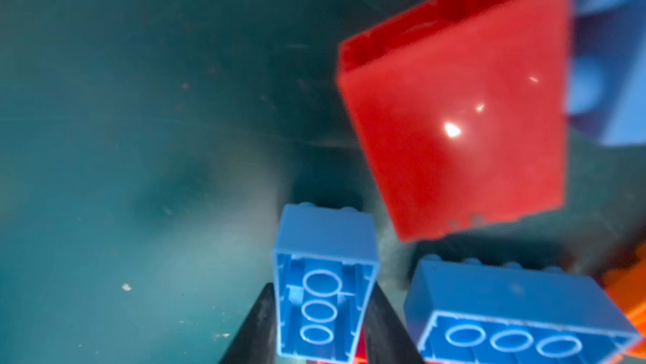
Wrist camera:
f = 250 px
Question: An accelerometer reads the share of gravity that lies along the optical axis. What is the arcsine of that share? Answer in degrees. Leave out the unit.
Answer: 54

